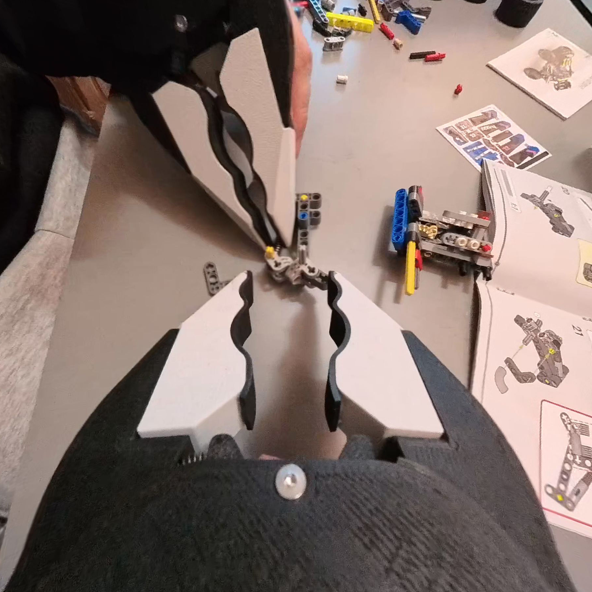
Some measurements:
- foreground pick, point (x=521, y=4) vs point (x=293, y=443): Point (x=293, y=443)
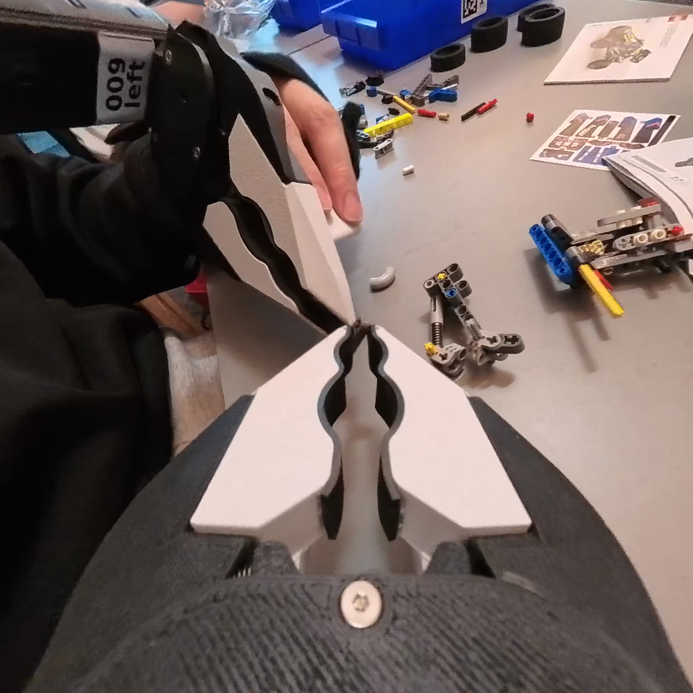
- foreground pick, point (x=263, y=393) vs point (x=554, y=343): Point (x=263, y=393)
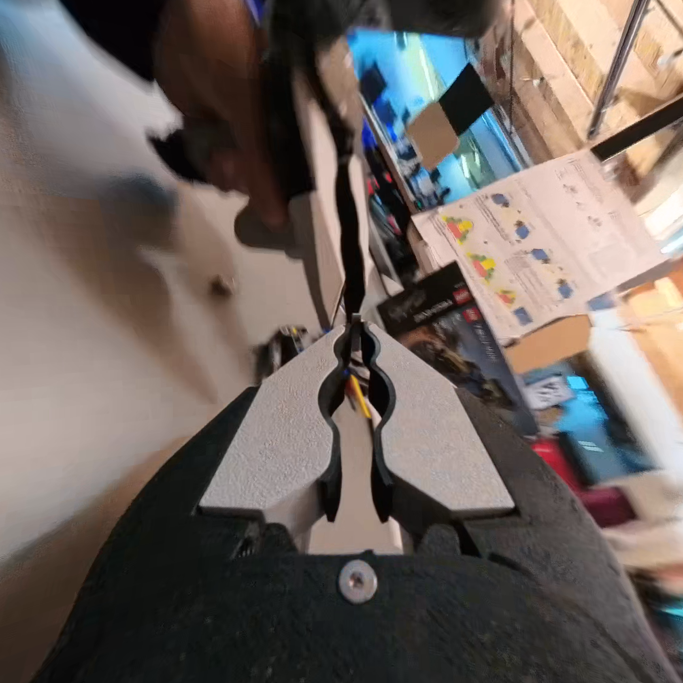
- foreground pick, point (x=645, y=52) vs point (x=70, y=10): Point (x=70, y=10)
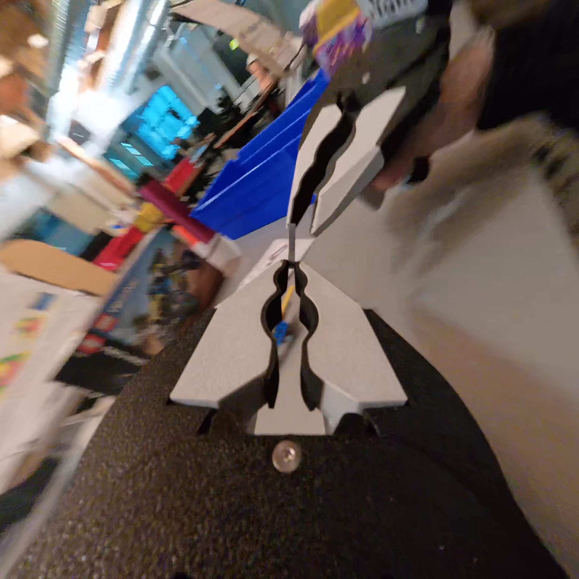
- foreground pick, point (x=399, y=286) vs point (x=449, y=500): Point (x=449, y=500)
